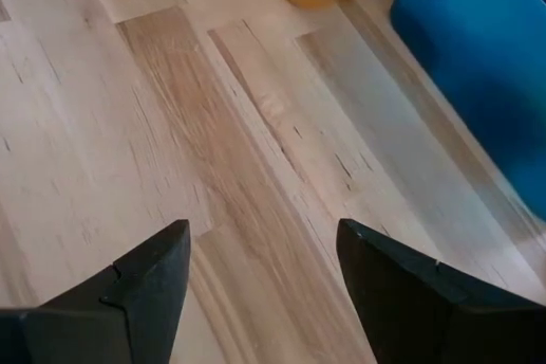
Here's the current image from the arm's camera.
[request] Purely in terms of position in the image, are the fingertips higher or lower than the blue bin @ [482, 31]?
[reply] Lower
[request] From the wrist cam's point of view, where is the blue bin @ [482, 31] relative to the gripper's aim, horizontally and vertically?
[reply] Right: 118 millimetres and up: 63 millimetres
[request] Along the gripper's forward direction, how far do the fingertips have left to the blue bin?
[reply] 97 millimetres
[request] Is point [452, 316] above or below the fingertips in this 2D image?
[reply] Below
